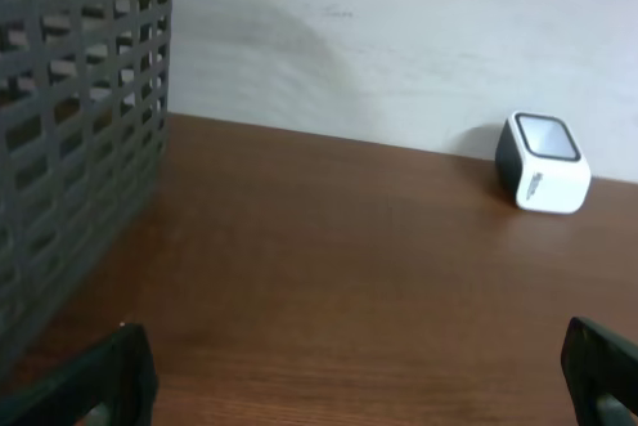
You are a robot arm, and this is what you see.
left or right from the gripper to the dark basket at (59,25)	left
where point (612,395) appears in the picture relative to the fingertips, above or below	below
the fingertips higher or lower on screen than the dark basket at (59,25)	lower
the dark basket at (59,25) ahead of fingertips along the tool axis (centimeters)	16.1
